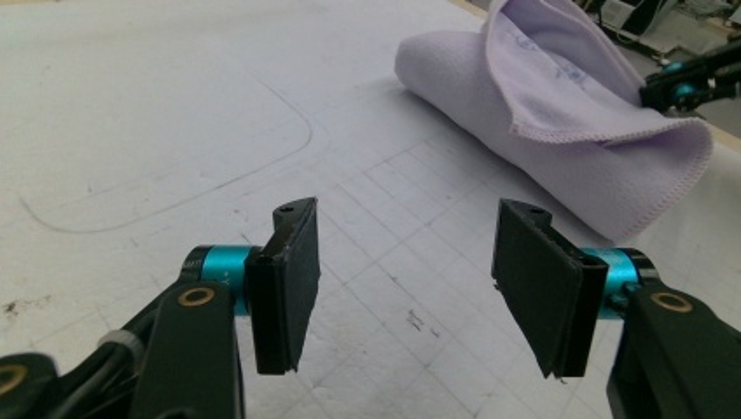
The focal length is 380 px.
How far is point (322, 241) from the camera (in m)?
0.180
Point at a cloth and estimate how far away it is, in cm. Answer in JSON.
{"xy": [561, 123], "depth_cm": 21.9}
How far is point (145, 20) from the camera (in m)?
0.287
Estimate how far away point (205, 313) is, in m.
0.062
